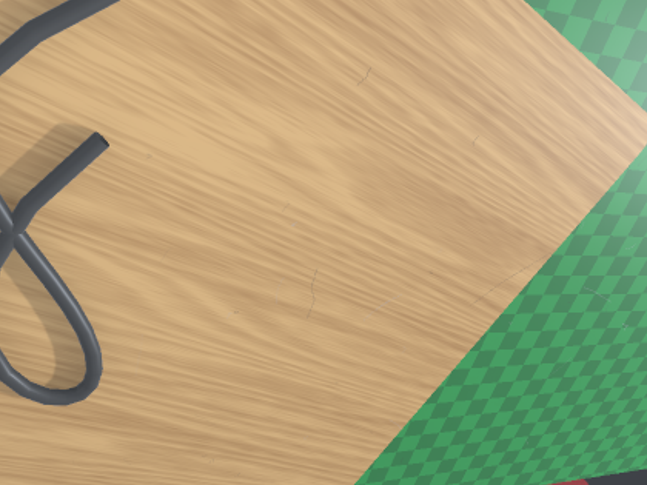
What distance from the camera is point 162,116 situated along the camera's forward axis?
214mm

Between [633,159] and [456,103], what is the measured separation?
105 millimetres

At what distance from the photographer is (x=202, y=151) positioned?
0.742 ft

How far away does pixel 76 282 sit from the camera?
0.234 meters

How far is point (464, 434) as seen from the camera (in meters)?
0.384

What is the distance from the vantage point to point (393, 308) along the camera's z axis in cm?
30.5

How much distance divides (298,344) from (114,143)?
0.125m

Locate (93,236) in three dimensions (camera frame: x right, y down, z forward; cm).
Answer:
(-7.9, -0.2, 22.7)

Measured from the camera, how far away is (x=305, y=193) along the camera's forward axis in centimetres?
25.2

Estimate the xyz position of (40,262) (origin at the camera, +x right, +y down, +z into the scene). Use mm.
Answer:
(-94, 7, 218)

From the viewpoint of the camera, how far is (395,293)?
30.0 centimetres

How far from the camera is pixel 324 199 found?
0.843ft

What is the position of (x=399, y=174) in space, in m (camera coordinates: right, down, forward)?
(0.029, -0.026, 0.265)

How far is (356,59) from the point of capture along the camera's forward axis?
0.230 meters
